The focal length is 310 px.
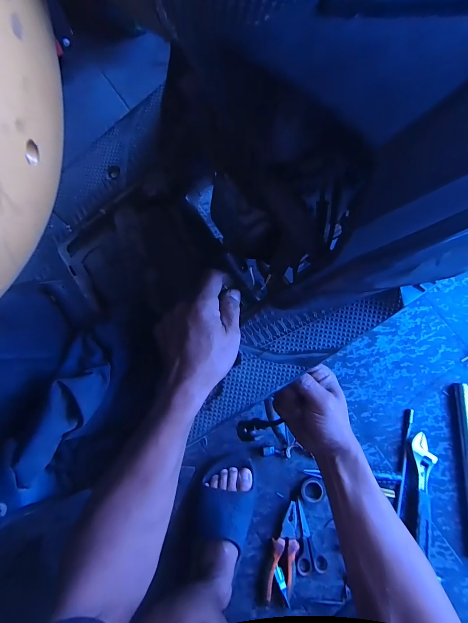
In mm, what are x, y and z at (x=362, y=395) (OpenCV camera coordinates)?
(273, 179, 658)

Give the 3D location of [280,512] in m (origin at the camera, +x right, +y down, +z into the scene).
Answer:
(0.090, 0.393, 0.603)

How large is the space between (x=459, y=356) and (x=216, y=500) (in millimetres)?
593

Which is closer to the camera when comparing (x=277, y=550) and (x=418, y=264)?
(x=418, y=264)

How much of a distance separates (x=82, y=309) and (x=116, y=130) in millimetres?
244

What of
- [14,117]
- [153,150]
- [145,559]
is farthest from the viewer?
[153,150]

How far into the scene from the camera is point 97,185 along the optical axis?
412 mm

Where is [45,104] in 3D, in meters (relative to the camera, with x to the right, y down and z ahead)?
(-0.063, -0.070, 0.104)

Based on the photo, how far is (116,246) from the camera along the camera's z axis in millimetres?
417

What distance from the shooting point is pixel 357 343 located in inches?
26.99

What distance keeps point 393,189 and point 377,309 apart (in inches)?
6.72

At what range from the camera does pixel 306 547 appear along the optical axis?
0.591 metres

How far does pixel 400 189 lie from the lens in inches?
7.85

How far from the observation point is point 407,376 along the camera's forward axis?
66.7 centimetres

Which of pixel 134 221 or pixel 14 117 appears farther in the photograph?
pixel 134 221

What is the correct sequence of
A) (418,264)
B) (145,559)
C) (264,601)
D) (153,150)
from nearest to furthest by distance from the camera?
(418,264) → (145,559) → (153,150) → (264,601)

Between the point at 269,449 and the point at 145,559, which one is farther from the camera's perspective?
the point at 269,449

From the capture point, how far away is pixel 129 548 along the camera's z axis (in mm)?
286

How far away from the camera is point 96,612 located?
0.869 feet

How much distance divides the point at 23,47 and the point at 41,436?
0.288 m

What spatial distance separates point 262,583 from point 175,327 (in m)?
0.566

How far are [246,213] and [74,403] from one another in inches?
10.08

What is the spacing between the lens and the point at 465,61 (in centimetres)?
13.8
